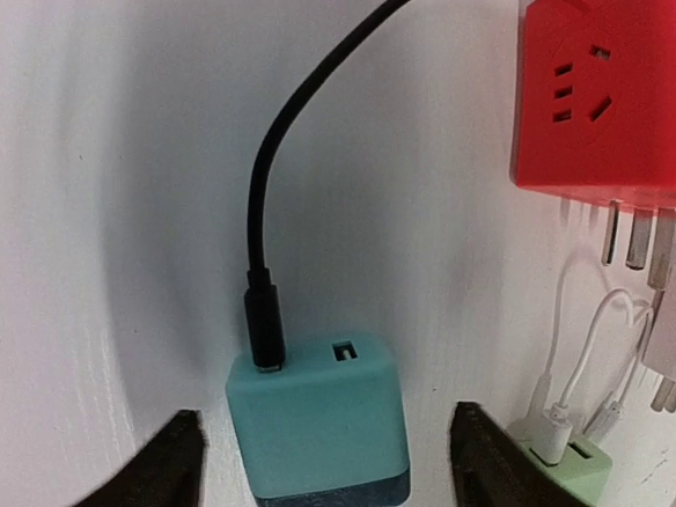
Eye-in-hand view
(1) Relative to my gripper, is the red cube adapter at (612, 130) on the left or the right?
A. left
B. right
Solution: B
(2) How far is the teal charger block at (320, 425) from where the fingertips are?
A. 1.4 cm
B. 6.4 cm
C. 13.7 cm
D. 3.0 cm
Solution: A
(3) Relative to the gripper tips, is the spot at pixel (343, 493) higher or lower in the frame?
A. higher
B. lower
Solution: B
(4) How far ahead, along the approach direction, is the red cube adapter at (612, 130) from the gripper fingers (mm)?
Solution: 10 mm
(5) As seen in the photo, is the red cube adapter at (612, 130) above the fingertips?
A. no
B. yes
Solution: B
